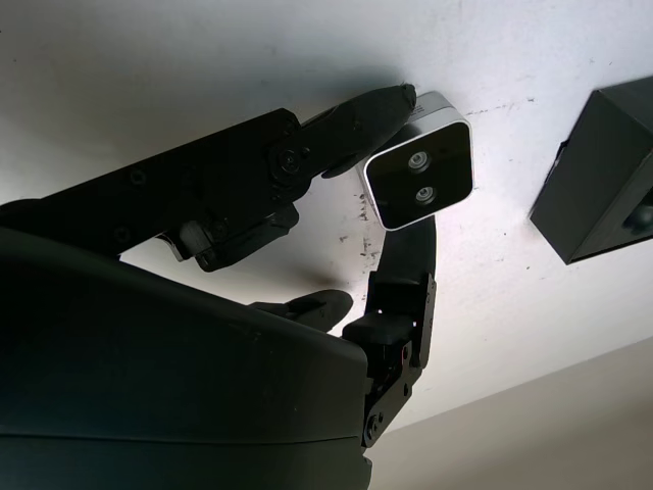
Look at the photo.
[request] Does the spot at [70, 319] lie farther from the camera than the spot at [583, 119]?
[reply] No
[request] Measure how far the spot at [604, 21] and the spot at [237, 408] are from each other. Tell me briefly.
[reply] Best guess: 7.2 inches.
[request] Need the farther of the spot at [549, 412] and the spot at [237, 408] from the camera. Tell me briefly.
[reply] That would be the spot at [549, 412].
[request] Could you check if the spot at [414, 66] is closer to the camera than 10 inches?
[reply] Yes
